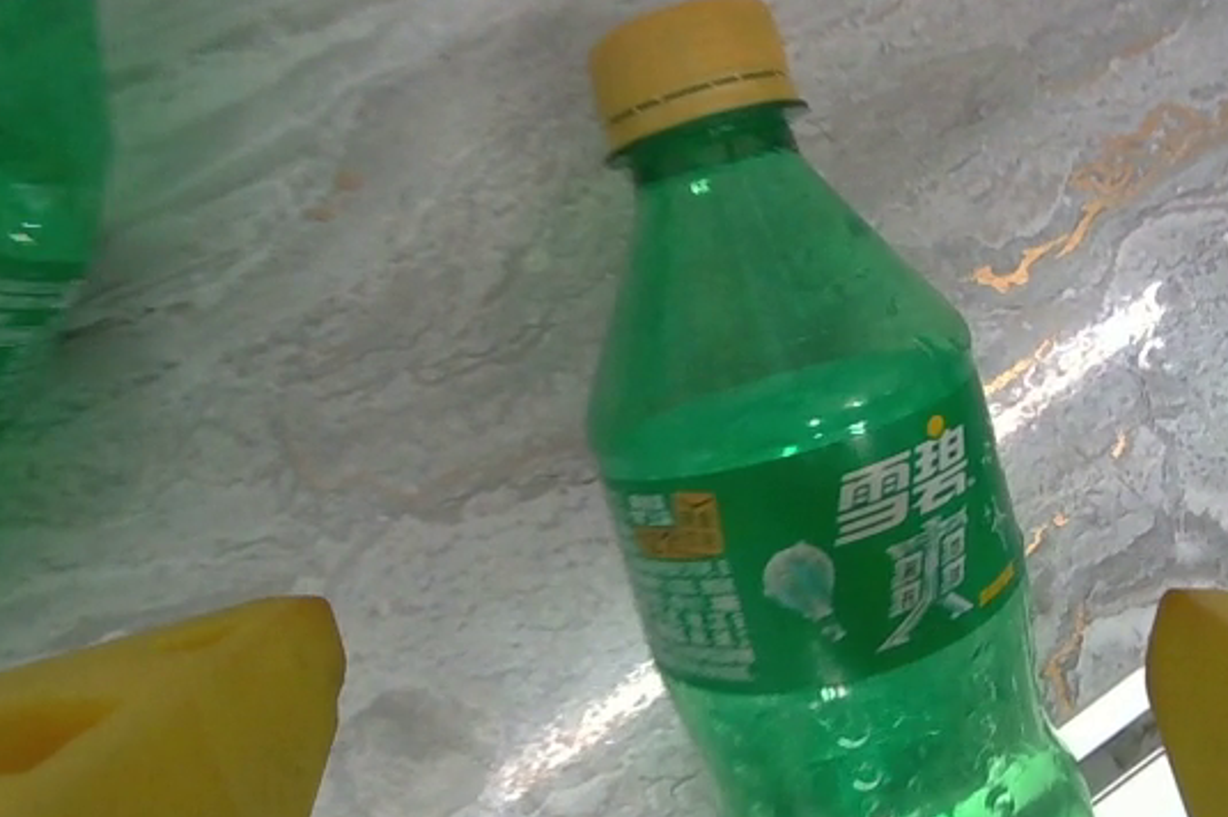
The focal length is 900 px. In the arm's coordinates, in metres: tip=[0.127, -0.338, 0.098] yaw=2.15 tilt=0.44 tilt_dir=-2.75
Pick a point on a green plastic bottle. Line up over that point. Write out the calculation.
Green plastic bottle: at (809, 538)
Where the gripper would land: (725, 578)
Gap right in the picture ~ 0.010 m
Gap up in the picture ~ 0.005 m
Picture right, in the arm's axes = (cos(yaw), sin(yaw)) = (cos(2.15), sin(2.15)) = (-0.547, 0.837)
Picture up, in the arm's axes = (-sin(yaw), cos(yaw)) = (-0.837, -0.547)
Move = gap right * picture right + gap up * picture up = 0.010 * (-0.547, 0.837) + 0.005 * (-0.837, -0.547) = (-0.010, 0.006) m
Target = tip + move = (0.127, -0.338) + (-0.010, 0.006) = (0.117, -0.332) m
Length of the move = sqrt((-0.010)**2 + 0.006**2) = 0.012 m
Lined up already (within 0.02 m)? 0.012 < 0.02, so yes
